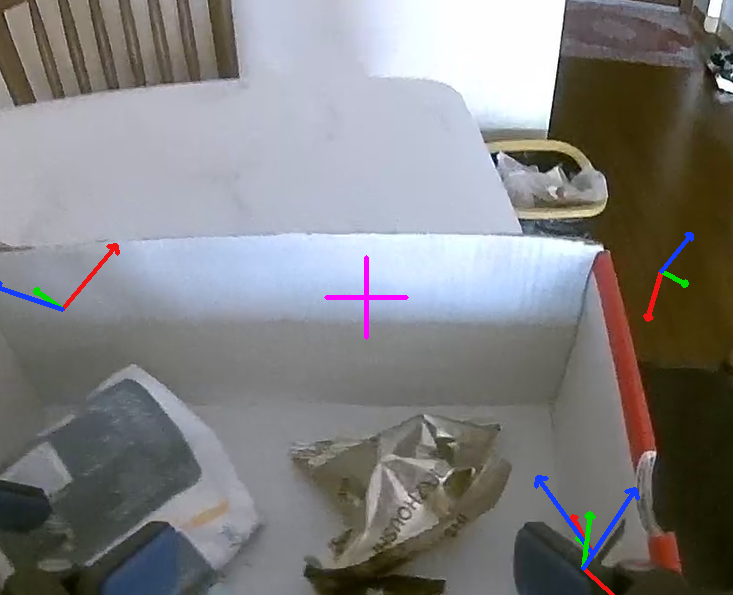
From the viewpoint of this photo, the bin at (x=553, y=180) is 123.7cm away.
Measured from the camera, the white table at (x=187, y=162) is 49.2cm away.
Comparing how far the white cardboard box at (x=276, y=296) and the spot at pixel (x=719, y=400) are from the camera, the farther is the spot at pixel (x=719, y=400).
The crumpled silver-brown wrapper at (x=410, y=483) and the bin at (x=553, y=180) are 108.6cm apart.
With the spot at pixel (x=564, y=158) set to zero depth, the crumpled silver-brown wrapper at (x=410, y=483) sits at -105.1cm.
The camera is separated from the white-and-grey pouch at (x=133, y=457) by 25.7cm.
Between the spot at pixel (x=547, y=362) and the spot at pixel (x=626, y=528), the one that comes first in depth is the spot at pixel (x=626, y=528).
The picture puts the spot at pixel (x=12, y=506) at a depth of 18.8cm.
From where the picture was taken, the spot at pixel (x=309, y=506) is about 29.1cm away.
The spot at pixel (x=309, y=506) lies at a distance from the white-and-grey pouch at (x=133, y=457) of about 8.4cm.
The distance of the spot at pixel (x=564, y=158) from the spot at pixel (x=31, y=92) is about 104.6cm.
